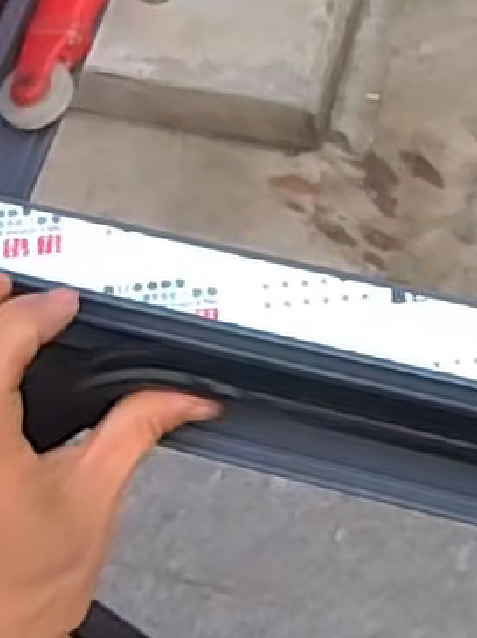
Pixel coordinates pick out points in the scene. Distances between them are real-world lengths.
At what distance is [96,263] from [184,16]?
1.35 m

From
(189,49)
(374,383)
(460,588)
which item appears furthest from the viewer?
(189,49)

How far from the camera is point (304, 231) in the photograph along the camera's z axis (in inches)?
64.75

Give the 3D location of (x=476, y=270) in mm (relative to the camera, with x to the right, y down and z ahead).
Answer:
(343, -71, 1585)

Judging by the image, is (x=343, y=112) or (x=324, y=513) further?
(x=343, y=112)

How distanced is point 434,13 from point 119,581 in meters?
1.02

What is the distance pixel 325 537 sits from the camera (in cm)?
147.0

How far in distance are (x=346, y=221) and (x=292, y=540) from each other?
475 mm

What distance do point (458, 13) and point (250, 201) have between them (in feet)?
1.59

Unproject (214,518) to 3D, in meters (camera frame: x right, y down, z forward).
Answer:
(-0.033, 0.269, 1.497)

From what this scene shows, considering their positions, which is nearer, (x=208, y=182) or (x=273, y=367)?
(x=273, y=367)

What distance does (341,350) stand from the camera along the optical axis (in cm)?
34.8

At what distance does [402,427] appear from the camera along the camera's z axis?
14.52 inches

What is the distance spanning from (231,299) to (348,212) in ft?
4.24

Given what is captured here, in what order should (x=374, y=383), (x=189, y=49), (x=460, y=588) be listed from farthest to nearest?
(x=189, y=49)
(x=460, y=588)
(x=374, y=383)

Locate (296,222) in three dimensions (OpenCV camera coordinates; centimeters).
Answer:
(8.6, -14.2, 164.3)

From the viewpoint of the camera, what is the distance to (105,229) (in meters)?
0.37

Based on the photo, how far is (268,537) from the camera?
1486 millimetres

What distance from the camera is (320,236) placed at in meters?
1.64

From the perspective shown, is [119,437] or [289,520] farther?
[289,520]

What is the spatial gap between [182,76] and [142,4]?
12.2 cm

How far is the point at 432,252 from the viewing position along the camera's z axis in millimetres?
1601

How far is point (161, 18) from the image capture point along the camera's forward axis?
163.8 centimetres
